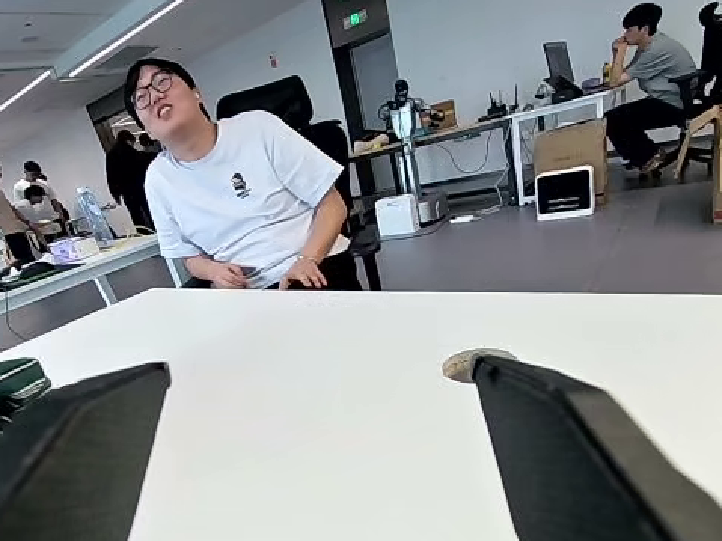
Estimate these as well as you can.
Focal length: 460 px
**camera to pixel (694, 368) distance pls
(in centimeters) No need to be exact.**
27 cm

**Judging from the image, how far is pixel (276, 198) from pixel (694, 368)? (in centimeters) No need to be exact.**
90 cm

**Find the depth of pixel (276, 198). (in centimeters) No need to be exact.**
106 cm

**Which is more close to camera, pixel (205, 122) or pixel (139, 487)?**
pixel (139, 487)

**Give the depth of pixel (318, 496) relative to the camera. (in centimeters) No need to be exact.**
24 cm

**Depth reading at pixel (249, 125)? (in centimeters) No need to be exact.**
106 cm

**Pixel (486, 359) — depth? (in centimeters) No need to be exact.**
10 cm

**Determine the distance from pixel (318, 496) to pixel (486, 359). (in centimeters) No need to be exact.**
18 cm

